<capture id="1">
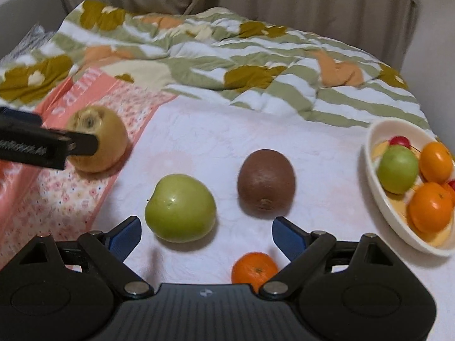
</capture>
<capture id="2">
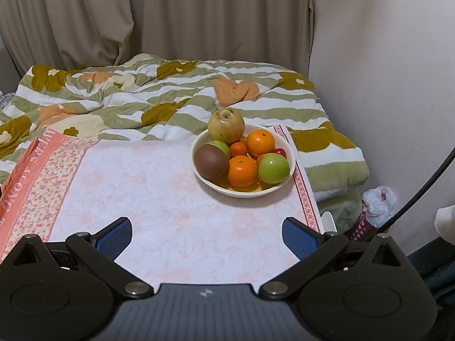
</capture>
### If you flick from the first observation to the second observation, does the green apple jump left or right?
right

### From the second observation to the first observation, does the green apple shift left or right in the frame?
left

